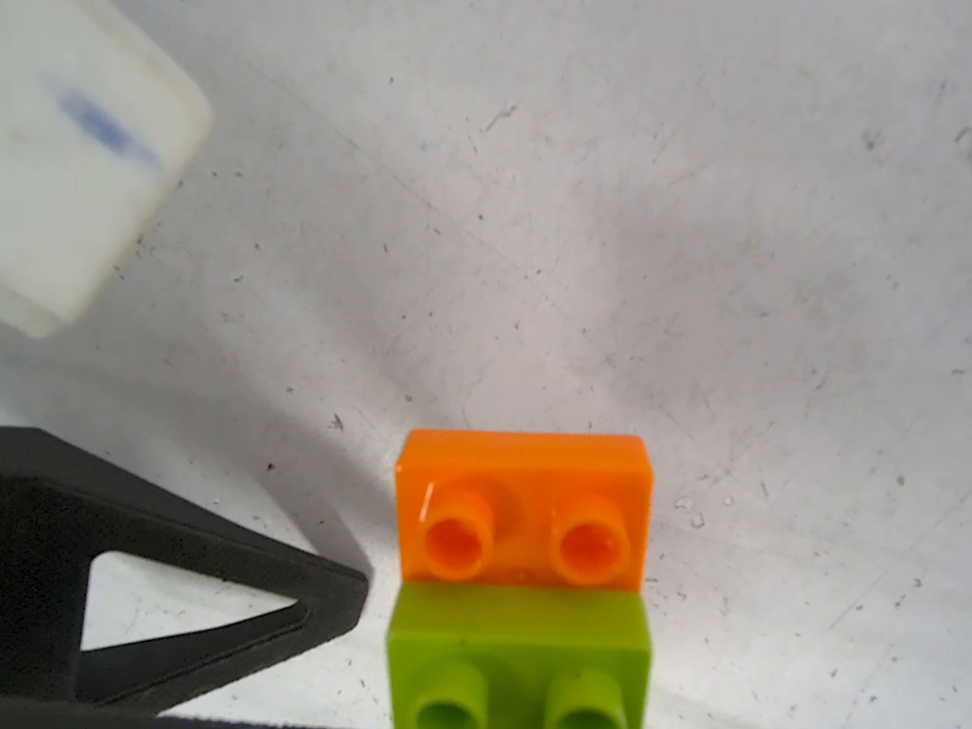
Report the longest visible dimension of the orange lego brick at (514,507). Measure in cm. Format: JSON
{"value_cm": 3.3}
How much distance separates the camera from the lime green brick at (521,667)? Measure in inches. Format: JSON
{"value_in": 3.1}
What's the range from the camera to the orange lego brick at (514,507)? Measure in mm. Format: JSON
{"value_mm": 83}
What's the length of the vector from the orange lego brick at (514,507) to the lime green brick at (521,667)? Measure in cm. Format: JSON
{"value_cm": 1.8}
